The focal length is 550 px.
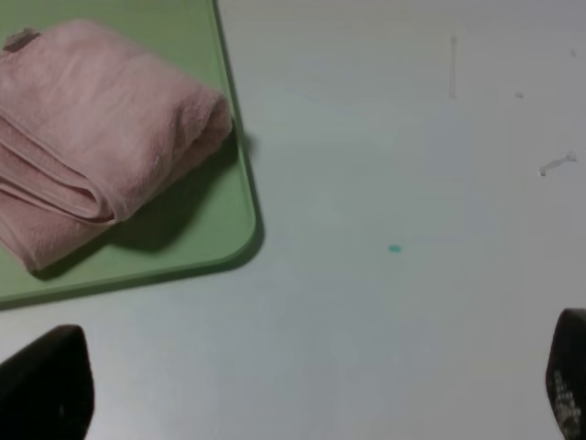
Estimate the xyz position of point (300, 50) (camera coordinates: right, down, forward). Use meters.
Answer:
(0.003, -0.159, 0.514)

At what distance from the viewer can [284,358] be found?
1.173 feet

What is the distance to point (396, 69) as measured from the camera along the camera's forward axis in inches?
19.65

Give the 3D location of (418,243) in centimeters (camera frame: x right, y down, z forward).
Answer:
(8.8, 1.4, 40.4)

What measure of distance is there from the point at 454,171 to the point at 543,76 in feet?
0.46

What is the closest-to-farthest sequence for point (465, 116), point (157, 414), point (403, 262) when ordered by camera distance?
point (157, 414) → point (403, 262) → point (465, 116)

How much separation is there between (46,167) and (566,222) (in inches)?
14.66

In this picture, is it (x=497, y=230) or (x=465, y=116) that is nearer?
(x=497, y=230)

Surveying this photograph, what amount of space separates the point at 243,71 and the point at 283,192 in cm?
13.9

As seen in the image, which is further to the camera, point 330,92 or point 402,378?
point 330,92

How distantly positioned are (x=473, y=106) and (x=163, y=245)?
28.1cm

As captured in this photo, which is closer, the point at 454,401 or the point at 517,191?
the point at 454,401

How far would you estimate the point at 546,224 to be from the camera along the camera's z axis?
414mm

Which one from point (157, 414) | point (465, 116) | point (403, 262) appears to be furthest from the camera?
point (465, 116)

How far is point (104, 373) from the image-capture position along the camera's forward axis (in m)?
0.35

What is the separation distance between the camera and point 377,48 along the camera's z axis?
51.4cm

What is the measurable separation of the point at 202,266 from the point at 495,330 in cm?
20.2

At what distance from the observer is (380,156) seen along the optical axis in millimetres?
446

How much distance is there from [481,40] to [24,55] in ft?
1.27

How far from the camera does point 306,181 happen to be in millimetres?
434

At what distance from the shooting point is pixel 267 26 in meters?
0.53

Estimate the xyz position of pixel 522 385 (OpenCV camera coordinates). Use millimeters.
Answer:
(140, 101, 349)

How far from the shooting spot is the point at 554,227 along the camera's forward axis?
1.351 feet
